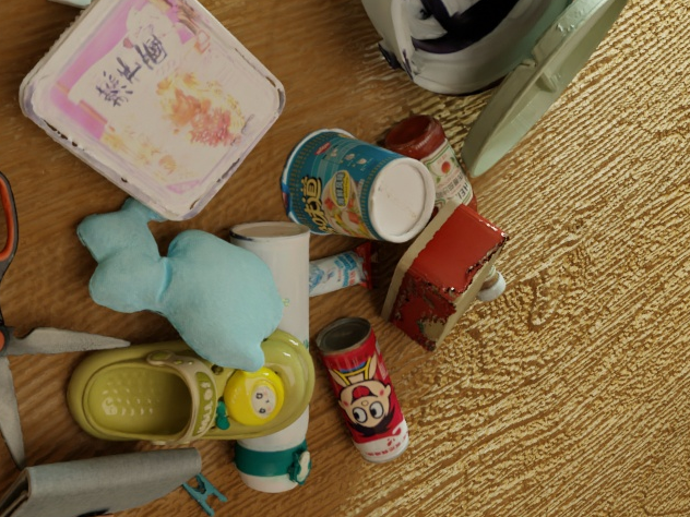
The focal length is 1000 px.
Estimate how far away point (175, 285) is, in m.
0.732
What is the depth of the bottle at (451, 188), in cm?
95.7
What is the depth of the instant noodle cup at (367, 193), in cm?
85.4
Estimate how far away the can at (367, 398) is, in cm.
92.6
